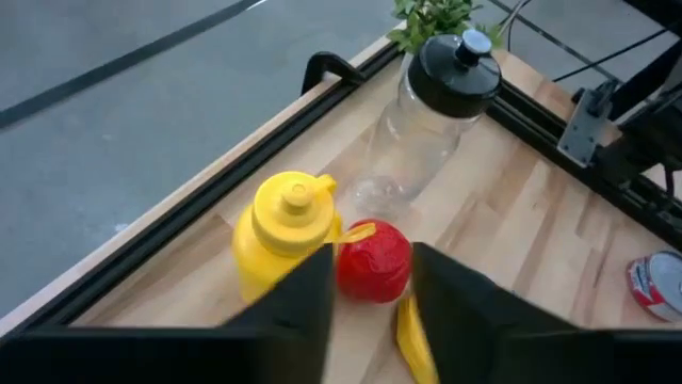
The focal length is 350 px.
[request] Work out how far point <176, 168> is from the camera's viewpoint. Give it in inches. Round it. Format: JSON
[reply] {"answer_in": 52}
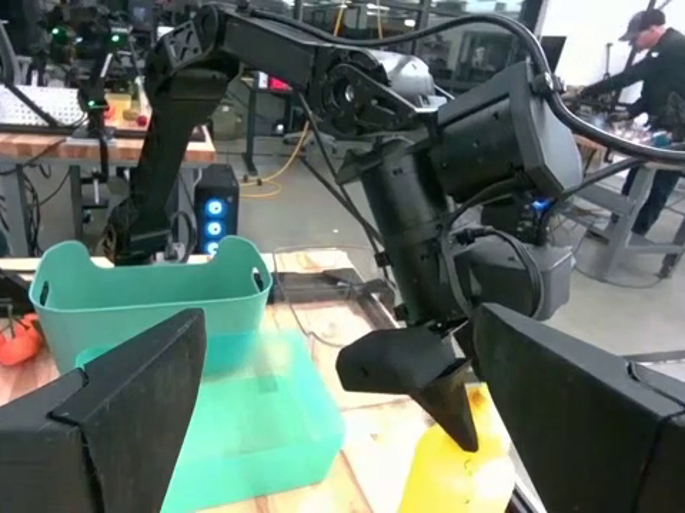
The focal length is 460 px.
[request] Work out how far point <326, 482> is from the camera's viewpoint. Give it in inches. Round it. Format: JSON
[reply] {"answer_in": 18}
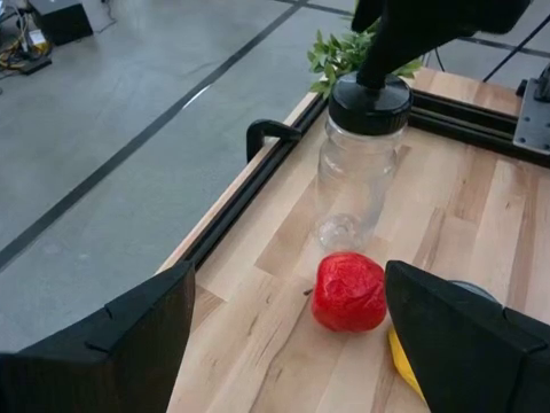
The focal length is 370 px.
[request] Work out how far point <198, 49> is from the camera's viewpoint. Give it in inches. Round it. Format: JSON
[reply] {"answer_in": 99}
